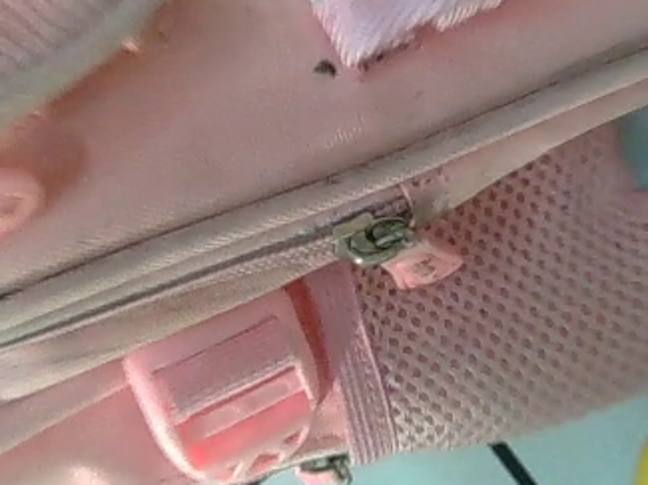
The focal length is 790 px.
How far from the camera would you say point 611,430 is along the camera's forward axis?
21.5 centimetres

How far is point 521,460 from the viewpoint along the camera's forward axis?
0.700 ft

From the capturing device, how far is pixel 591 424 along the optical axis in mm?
215

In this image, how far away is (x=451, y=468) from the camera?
213mm

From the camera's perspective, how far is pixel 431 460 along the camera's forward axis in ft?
0.70

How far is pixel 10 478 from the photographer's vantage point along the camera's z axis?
0.15m

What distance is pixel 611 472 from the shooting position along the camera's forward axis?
21.5 cm
